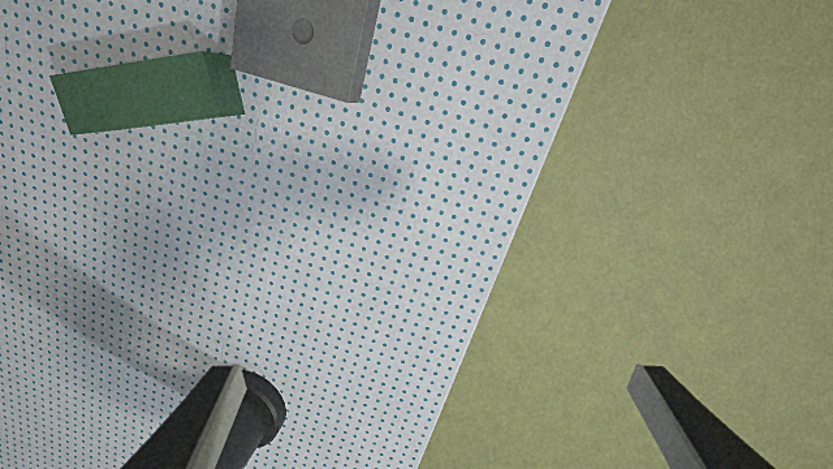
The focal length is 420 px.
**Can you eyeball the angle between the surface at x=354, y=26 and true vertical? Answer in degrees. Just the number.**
89

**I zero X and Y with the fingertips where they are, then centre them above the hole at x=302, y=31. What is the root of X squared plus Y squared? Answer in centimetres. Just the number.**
17.1

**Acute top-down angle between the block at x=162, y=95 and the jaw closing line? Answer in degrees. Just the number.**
8

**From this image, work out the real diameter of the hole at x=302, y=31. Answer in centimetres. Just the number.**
1.7

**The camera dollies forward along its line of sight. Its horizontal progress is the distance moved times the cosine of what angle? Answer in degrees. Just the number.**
69

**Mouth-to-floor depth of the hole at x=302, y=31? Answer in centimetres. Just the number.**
0.3

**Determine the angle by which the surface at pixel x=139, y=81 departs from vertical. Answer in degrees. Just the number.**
90

